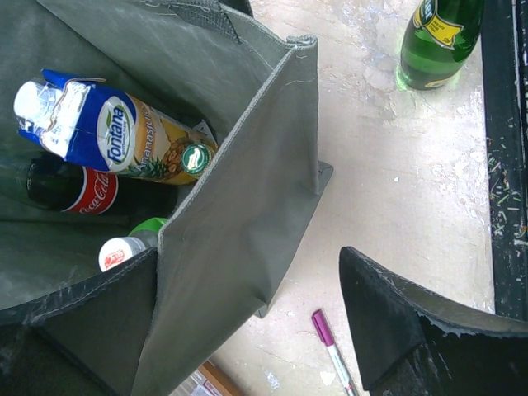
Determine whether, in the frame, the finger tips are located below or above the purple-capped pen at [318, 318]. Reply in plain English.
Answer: In the frame, the finger tips are above the purple-capped pen at [318, 318].
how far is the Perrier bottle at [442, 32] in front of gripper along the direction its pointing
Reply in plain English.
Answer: Roughly 0.215m.
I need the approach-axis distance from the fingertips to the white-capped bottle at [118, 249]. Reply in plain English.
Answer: About 0.047m.
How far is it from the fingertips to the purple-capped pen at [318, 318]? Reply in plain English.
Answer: Estimated at 0.278m.
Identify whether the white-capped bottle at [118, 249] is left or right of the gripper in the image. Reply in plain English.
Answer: Left, no doubt.
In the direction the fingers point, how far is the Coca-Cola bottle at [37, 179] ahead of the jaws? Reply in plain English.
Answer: 0.130m in the pointing direction.
